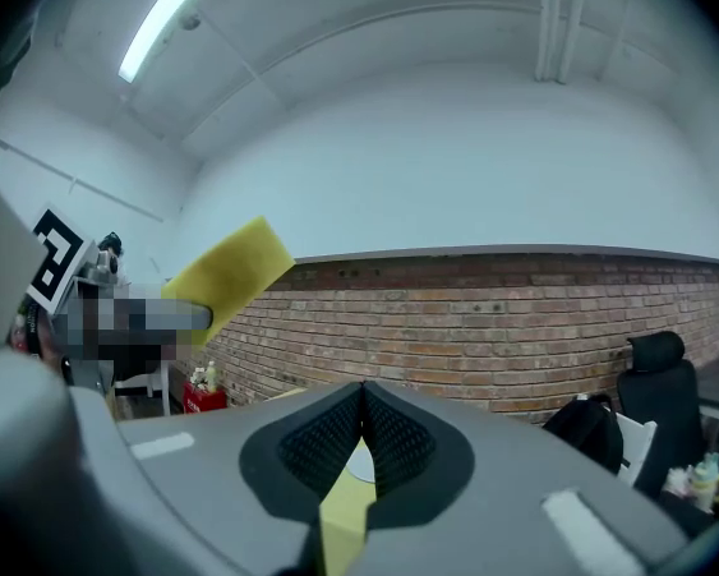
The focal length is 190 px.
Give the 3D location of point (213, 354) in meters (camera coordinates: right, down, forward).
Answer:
(-1.165, 0.524, 1.294)

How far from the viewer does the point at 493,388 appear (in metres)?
0.631

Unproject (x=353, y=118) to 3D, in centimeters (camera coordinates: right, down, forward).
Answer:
(-5.0, -113.4, 105.2)

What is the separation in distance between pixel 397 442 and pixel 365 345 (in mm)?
823

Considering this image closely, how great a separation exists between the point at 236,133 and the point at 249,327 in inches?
91.48

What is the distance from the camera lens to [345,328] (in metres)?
0.925

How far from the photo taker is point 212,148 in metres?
1.966

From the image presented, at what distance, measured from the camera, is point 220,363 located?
124.2 centimetres

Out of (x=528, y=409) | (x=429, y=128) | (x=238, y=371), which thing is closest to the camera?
(x=528, y=409)

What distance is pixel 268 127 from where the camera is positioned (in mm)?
1483

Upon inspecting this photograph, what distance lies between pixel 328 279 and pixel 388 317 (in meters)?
0.382

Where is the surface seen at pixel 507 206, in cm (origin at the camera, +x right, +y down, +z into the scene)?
(59.1, -33.2, 62.6)

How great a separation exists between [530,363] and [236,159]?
2705mm

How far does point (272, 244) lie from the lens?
0.656 feet

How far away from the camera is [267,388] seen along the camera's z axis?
1.027 m

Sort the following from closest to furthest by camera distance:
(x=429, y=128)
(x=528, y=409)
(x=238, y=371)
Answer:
(x=528, y=409) < (x=429, y=128) < (x=238, y=371)

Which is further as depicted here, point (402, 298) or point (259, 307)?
point (259, 307)

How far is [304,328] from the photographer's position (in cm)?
101.2

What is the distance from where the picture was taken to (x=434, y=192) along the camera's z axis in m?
0.752

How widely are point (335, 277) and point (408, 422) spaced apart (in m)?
0.957

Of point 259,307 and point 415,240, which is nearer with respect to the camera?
point 415,240

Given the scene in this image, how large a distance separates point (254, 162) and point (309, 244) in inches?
45.80
